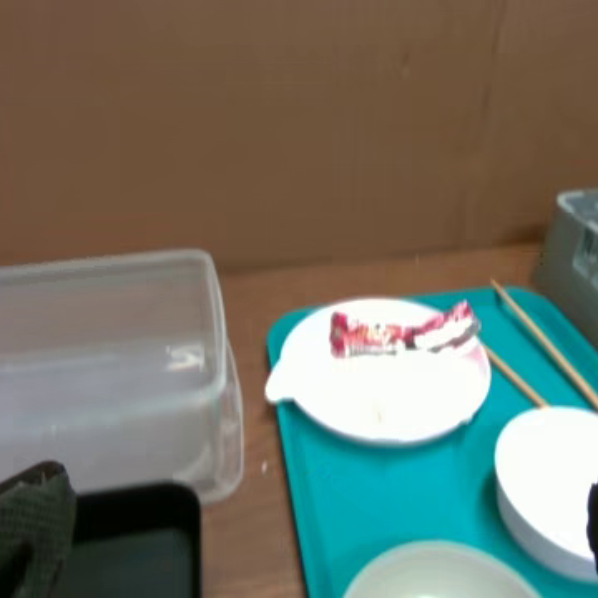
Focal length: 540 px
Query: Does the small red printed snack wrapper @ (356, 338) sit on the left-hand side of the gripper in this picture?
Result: No
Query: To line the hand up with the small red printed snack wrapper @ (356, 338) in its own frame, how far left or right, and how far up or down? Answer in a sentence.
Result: To line the gripper up with the small red printed snack wrapper @ (356, 338) in its own frame, it should move 2.0 cm right and 17.2 cm down.
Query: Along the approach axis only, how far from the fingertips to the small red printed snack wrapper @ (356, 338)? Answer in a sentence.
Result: The forward offset of the small red printed snack wrapper @ (356, 338) from the gripper's fingertips along the tool axis is 35.2 cm.
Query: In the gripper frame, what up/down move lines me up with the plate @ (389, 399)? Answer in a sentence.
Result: The up/down move of the end effector in its own frame that lines it up with the plate @ (389, 399) is 20.9 cm down.
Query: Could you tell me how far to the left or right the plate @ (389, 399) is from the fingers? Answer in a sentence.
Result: The lateral offset of the plate @ (389, 399) from the gripper fingertips is 4.8 cm right.
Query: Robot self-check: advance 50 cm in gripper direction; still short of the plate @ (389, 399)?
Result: No
